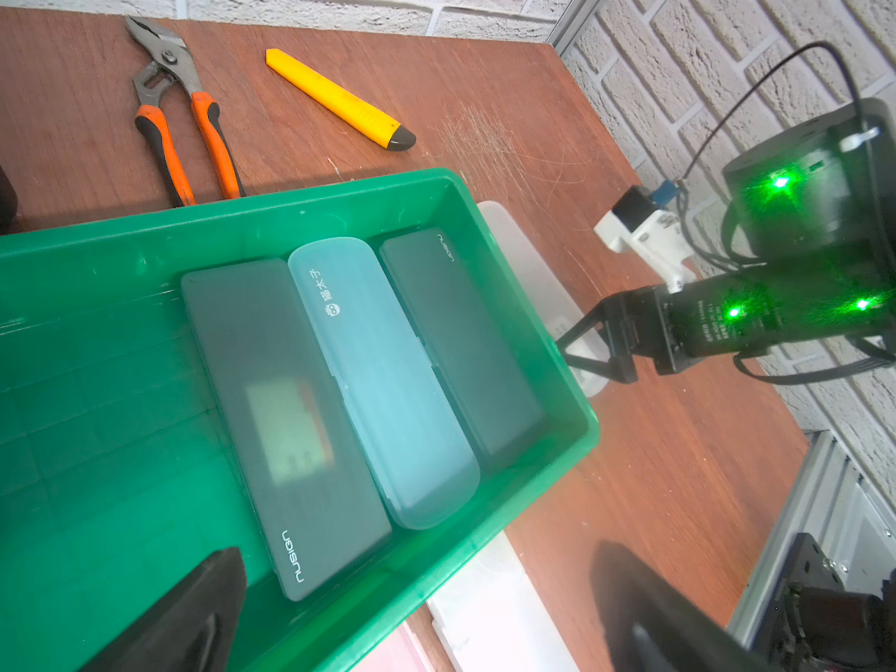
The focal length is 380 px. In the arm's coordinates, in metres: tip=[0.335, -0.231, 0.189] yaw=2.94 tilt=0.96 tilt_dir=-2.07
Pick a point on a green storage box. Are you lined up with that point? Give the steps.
Green storage box: at (69, 491)
Where the gripper would land, going straight down: (321, 544)
Gap right in the image ≈ -0.134 m
Gap up in the image ≈ 0.025 m
Image right, in the arm's axes = (cos(yaw), sin(yaw)) = (cos(2.94), sin(2.94)) = (-0.980, 0.200)
Image up, in the arm's axes = (-sin(yaw), cos(yaw)) = (-0.200, -0.980)
Move = gap right × image right + gap up × image up = -0.134 × (-0.980, 0.200) + 0.025 × (-0.200, -0.980) = (0.126, -0.051) m
Goal = tip + move = (0.335, -0.231) + (0.126, -0.051) = (0.461, -0.282) m
Length of the move = √(0.126² + (-0.051)²) = 0.136 m
Lined up (within 0.02 m)? 0.136 ≥ 0.02, so no
